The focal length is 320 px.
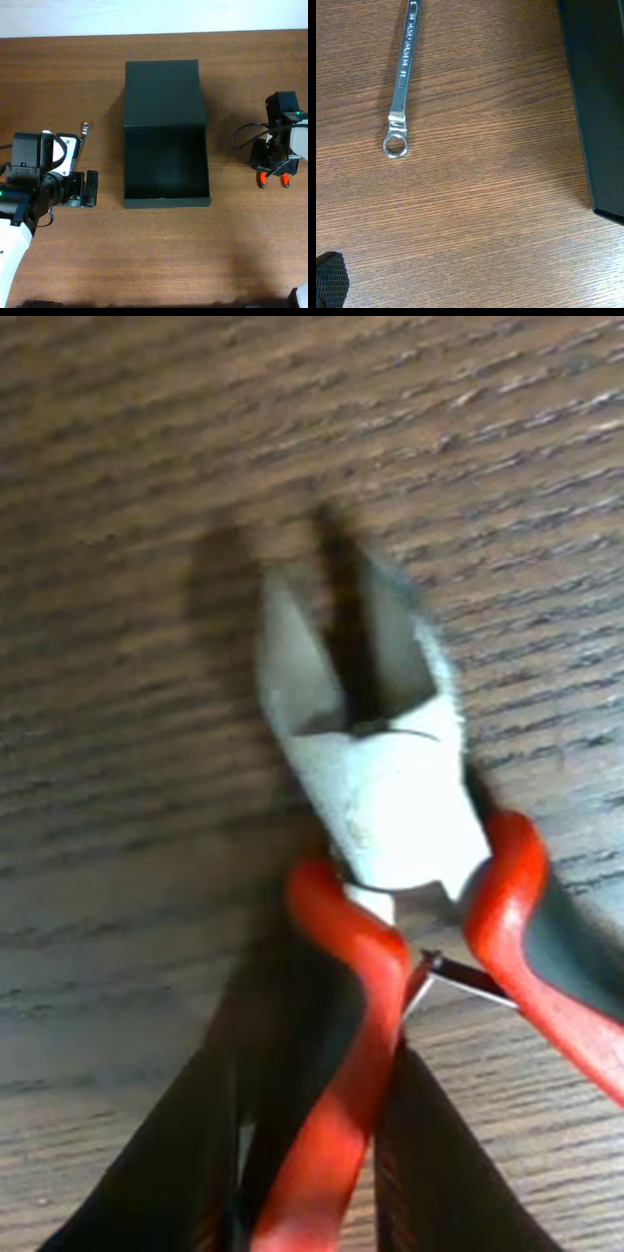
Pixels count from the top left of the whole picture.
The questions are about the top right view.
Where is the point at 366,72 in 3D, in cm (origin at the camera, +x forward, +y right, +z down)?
(24.8, -7.8, -6.2)

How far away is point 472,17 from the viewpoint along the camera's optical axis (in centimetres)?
25.0

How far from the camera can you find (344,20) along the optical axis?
0.816ft

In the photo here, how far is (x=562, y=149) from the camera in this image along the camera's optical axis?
0.247 metres

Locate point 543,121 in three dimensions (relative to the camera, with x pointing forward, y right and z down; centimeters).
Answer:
(24.8, 5.9, -2.6)

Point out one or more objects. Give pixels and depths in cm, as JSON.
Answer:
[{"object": "slim steel wrench", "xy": [404, 68], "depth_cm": 23.6}]

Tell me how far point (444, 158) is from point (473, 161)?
2.3 cm

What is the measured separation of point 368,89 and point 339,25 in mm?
54

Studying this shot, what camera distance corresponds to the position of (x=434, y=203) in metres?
0.245

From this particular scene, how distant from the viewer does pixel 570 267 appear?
24.5cm

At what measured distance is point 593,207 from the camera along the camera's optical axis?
9.58 inches

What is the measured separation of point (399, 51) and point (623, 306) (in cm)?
27.1

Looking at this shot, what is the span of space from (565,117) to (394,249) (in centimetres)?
16.8

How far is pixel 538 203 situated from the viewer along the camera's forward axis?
246mm

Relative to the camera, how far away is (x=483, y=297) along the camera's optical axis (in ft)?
0.799
